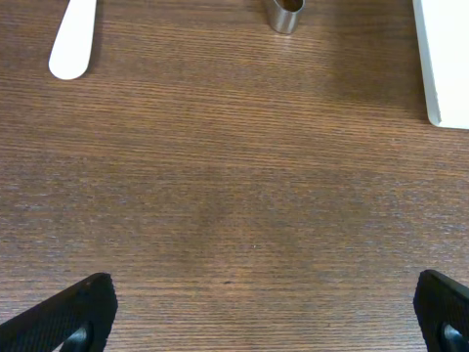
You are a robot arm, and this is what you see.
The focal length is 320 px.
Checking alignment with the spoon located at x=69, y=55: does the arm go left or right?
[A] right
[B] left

B

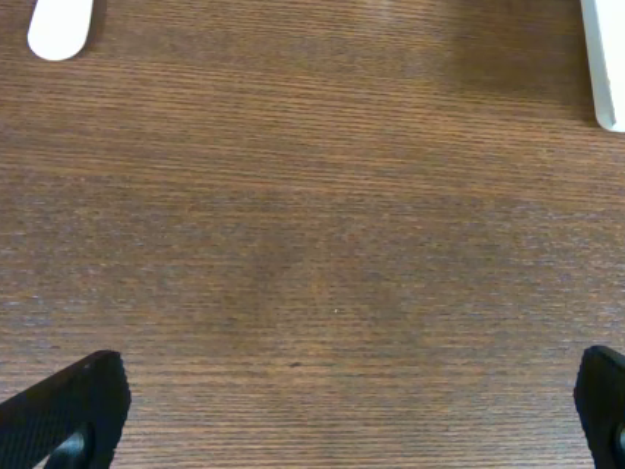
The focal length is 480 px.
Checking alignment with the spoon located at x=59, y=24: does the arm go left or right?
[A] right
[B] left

B

